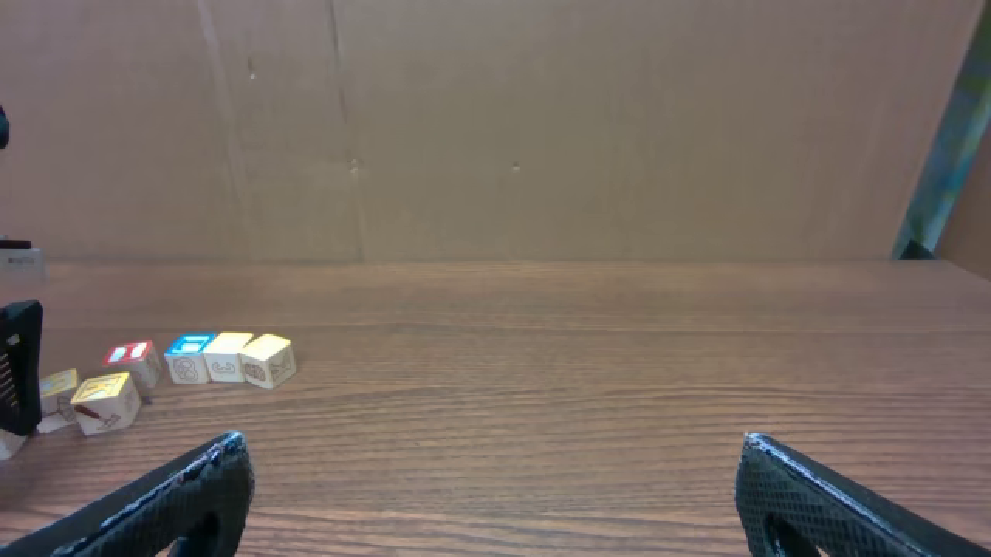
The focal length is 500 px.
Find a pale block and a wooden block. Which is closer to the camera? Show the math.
Pale block: pixel (222, 356), depth ≈ 40.4 cm
Wooden block: pixel (109, 399), depth ≈ 35.6 cm
Compare the depths: 35.6 < 40.4
Answer: wooden block
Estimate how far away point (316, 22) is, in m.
0.519
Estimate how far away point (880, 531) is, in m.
0.061
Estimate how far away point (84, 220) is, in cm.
63.0
